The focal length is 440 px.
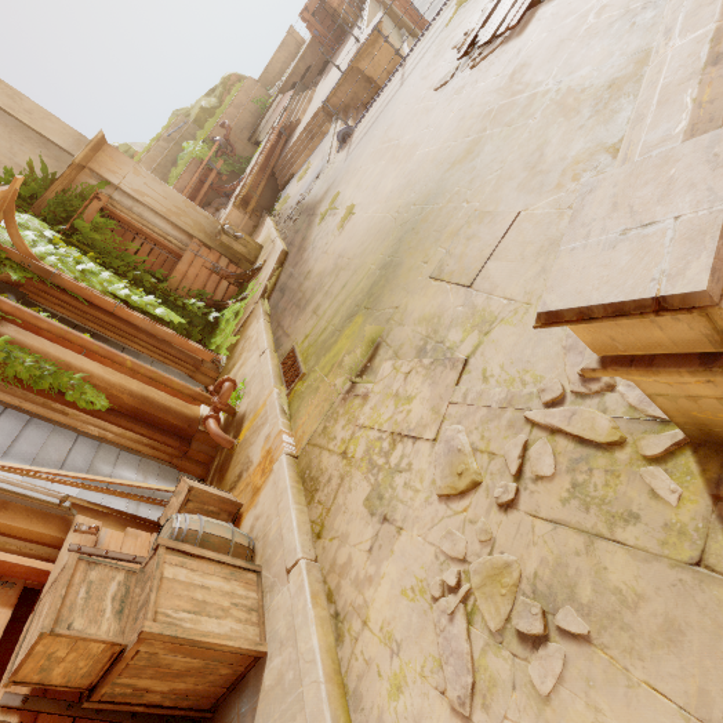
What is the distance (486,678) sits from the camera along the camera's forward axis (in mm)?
2175

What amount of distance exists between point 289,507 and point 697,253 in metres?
3.92

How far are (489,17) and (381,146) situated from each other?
271 centimetres

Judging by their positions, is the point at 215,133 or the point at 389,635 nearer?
the point at 389,635

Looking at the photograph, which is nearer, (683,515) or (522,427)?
(683,515)

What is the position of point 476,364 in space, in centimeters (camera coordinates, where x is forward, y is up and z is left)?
(346, -3, -92)

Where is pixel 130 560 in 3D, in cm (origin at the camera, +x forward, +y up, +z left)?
(458, -205, 235)

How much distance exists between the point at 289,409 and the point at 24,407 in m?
3.28

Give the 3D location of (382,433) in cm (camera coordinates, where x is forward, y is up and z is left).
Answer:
(399, -66, -20)

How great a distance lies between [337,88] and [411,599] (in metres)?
16.8

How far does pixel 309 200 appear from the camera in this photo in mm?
12041

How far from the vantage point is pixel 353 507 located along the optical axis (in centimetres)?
379

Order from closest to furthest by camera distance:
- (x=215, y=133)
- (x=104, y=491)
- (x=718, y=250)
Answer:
(x=718, y=250)
(x=104, y=491)
(x=215, y=133)

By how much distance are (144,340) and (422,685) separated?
828 centimetres

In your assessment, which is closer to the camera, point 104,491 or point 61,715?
point 61,715

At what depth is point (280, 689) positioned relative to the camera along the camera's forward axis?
313 centimetres

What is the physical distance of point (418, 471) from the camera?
3.36m

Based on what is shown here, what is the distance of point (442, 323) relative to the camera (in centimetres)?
413

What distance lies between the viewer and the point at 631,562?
192cm

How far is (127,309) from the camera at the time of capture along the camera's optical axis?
351 inches

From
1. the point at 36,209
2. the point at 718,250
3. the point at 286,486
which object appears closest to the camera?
the point at 718,250

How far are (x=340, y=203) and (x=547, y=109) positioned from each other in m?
5.38

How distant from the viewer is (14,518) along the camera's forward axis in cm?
434
